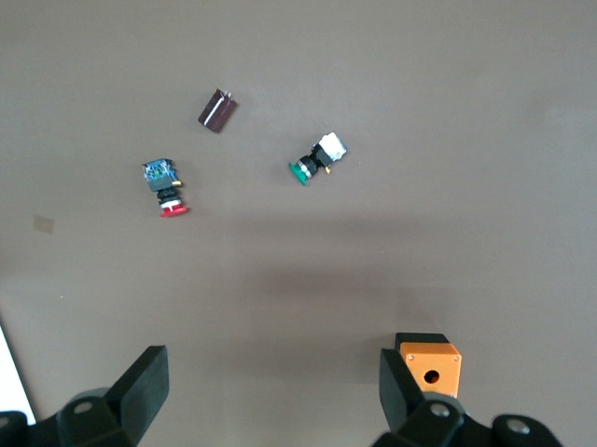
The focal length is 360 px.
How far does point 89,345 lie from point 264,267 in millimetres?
315

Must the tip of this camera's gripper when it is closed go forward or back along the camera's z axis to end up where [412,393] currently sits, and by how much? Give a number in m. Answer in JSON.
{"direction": "back", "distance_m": 0.049}

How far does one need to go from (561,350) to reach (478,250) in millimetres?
214

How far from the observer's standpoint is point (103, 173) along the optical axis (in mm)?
524

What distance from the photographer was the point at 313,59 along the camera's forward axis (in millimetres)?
487

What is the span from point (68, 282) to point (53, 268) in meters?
0.03

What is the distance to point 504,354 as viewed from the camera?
0.56 metres

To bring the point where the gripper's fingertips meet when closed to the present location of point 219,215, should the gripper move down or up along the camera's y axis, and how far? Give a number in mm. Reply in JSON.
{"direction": "up", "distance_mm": 74}

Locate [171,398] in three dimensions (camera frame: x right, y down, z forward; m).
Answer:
(-0.213, 0.285, 0.589)

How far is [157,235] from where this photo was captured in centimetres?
53.9

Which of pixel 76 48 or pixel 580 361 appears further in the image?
pixel 580 361

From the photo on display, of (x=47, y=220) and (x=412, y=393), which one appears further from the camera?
(x=47, y=220)

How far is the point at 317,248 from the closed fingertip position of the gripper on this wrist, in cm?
37.5

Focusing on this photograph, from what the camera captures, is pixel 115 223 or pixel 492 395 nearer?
pixel 115 223

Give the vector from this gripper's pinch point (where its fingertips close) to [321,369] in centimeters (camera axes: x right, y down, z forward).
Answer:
(4.3, 17.0, 40.9)

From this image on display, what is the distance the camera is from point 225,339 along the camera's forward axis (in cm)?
56.7

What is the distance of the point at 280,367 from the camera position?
574 millimetres

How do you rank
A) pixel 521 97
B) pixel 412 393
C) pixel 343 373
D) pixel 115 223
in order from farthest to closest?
pixel 343 373 > pixel 115 223 > pixel 521 97 > pixel 412 393

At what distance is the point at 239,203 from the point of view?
1.730 feet

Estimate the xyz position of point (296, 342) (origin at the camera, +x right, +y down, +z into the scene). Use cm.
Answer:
(-0.7, 18.4, 56.5)

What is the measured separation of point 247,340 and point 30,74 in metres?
0.49

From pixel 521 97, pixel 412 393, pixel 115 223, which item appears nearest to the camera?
pixel 412 393

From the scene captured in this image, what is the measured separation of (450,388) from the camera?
0.51 metres

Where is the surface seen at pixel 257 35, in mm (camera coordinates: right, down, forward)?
(-58, -255, 484)

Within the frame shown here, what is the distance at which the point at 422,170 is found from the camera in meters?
0.51

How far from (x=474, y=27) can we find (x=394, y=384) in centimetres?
51.3

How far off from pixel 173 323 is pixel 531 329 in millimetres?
555
